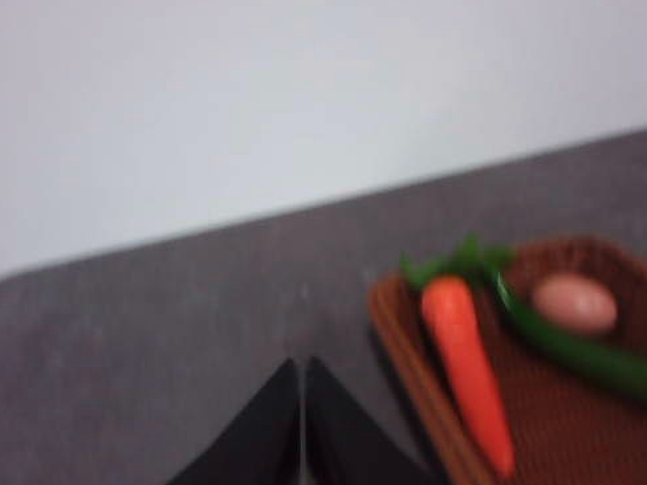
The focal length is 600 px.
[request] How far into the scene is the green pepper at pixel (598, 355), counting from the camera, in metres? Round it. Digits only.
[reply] 0.40
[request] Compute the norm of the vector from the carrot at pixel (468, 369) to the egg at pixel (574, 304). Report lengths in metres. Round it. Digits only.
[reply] 0.10
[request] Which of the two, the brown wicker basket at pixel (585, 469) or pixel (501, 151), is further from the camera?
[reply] pixel (501, 151)
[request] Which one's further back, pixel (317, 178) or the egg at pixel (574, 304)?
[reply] pixel (317, 178)
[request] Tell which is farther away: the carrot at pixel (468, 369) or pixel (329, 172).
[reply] pixel (329, 172)
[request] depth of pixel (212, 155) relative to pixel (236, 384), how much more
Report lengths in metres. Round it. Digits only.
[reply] 0.24
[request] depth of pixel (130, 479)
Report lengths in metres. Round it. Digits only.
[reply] 0.42
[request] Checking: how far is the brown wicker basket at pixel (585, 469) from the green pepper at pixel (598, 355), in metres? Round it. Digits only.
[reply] 0.08
